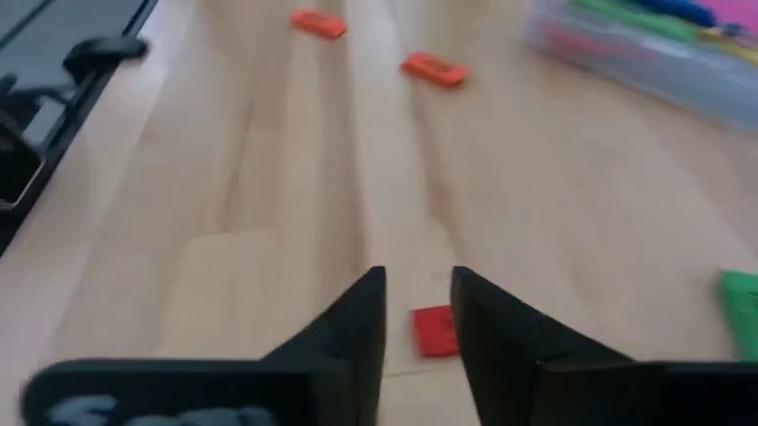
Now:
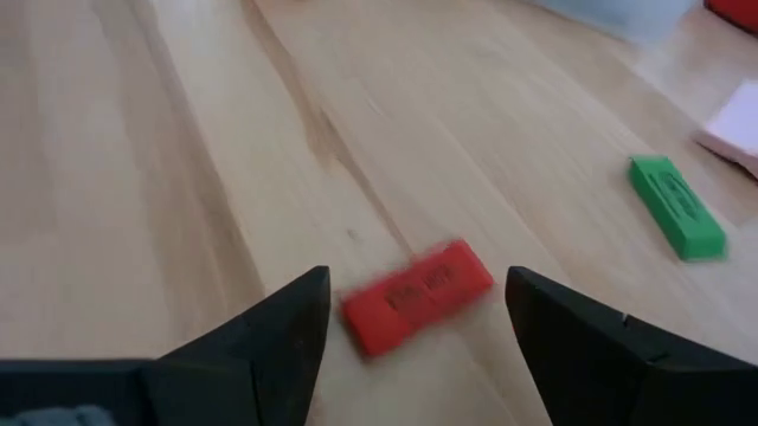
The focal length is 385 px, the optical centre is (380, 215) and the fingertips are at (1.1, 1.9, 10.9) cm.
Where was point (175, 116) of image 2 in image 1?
[348, 173]
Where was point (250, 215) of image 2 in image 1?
[375, 248]
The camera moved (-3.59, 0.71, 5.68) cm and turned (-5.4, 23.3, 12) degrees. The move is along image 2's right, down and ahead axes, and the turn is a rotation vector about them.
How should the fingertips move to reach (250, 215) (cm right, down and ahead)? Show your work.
In image 1: (375, 248)
Lens distortion: small
Corrected for the turn = (375, 248) rotated by (5.4, -23.3, -12) degrees = (214, 231)
Shift in x = 214 - 250 = -36 px
Pixels from centre = 214 - 380 = -166 px
Depth = (focal length * move right - pixels from centre * move ahead) / shift = (385 * (-3.59) - (-166) * 5.68) / (-36) = (-1382.15 - (-942.88)) / (-36) = -439.27 / (-36) = 12.2 cm
Right of the camera = (x - centre x) * depth / focal length = (250 - 380) * 12.2 / 385 = -4.1 cm
Down from the camera = (y - centre y) * depth / focal length = (215 - 215) * 12.2 / 385 = 0.0 cm
Offset = (right, down, depth) - fingertips = (-4.1, 0.0, 12.2) - (1.1, 1.9, 10.9) = (-5.2, -1.9, 1.3) cm
Between the fingers? no
